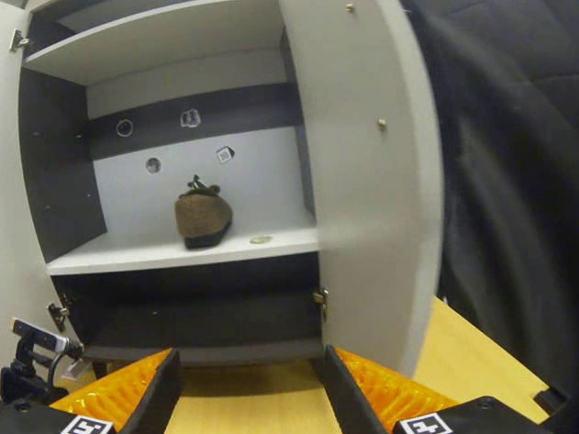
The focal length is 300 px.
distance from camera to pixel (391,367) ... 18 centimeters.
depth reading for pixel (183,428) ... 35 centimeters.
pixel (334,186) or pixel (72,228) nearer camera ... Pixel (334,186).
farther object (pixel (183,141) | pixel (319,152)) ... Pixel (183,141).
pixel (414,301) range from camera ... 15 centimeters.
